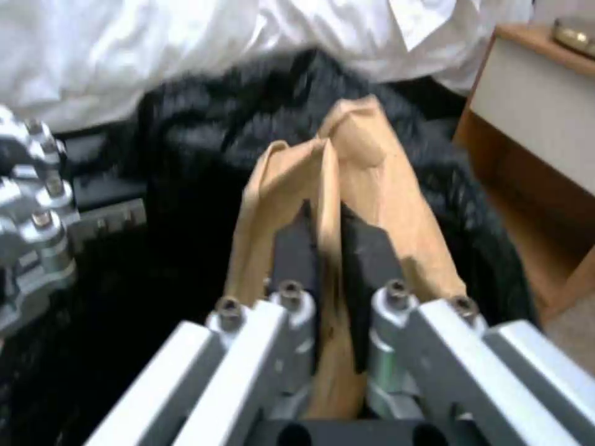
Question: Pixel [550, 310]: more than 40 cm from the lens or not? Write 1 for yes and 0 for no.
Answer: 1

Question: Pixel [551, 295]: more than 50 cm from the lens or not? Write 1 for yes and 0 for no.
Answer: 1

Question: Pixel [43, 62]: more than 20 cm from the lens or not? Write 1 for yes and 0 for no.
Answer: 1

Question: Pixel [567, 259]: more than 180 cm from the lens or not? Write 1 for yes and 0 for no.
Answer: 0

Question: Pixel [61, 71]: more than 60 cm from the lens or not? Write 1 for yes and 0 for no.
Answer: 0

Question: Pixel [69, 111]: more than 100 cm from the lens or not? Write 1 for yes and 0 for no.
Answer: 0

